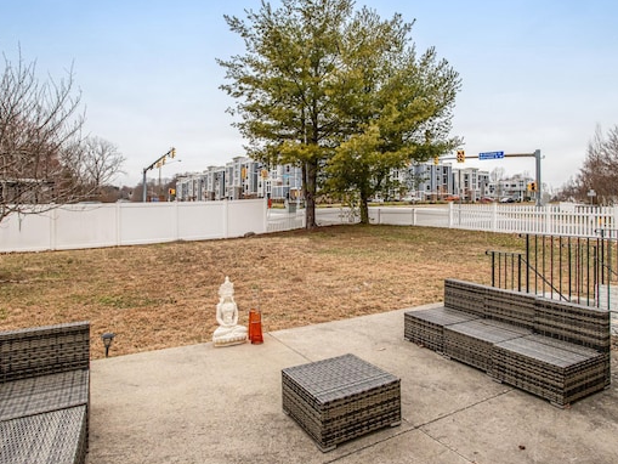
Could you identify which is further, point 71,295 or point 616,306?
point 71,295

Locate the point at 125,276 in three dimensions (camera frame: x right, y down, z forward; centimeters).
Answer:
(-443, 107, 1000)

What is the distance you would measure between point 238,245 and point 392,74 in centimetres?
1136

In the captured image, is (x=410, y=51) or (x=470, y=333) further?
(x=410, y=51)

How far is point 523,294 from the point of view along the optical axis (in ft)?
14.0

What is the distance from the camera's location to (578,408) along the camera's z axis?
3206mm

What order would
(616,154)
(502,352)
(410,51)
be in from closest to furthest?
1. (502,352)
2. (410,51)
3. (616,154)

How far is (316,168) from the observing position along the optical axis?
19.1m

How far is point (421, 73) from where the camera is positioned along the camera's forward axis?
65.9 ft

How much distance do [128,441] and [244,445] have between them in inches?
32.7

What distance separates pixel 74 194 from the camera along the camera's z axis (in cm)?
1151

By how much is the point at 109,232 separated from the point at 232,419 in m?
14.7

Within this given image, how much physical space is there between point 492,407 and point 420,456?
996 millimetres

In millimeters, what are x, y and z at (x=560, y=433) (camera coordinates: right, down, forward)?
(1810, 1444, 2860)

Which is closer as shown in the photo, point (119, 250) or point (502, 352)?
point (502, 352)

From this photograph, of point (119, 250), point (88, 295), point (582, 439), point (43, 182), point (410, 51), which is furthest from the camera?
point (410, 51)

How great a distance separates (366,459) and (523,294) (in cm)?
266

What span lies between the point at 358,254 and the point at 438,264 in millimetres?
2599

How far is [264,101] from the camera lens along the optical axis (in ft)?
60.5

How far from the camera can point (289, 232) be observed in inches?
769

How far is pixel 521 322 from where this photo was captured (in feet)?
13.8

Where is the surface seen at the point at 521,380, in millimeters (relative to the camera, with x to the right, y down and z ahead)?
(1883, 1315, 3533)

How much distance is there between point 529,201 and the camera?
77574 millimetres
